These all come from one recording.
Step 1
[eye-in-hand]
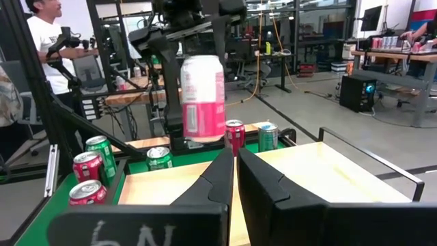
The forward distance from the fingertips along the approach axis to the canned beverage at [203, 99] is 188mm.
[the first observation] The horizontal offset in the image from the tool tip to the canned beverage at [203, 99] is 26mm left.
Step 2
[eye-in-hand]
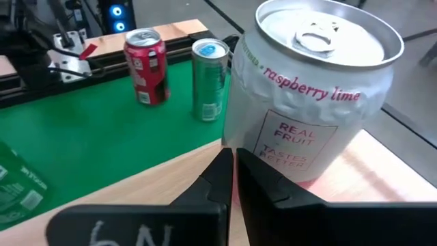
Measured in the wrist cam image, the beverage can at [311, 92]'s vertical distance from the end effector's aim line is 35mm up.
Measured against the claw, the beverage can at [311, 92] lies right.
